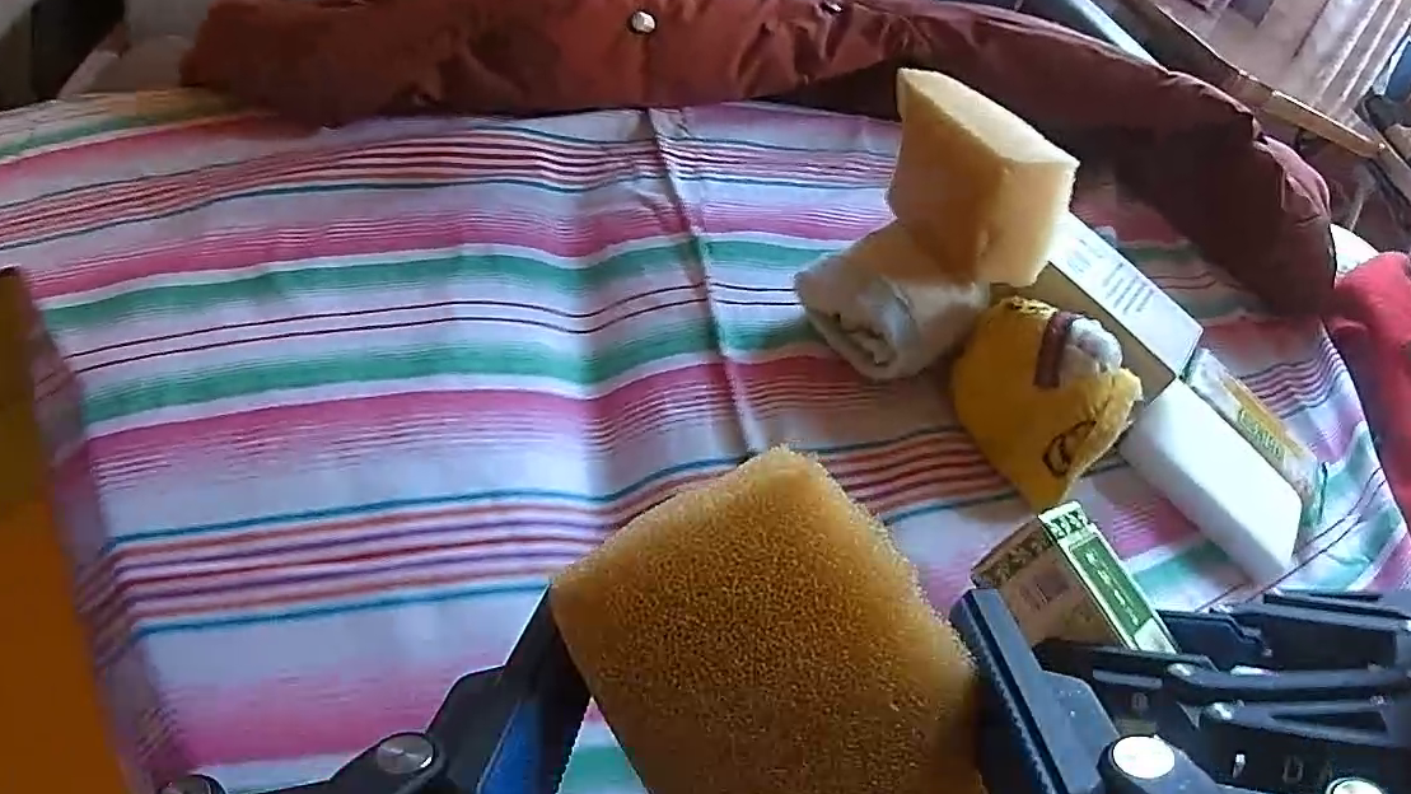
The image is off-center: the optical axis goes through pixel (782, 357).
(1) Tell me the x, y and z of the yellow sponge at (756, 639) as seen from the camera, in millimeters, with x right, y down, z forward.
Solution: [-2, 30, 92]
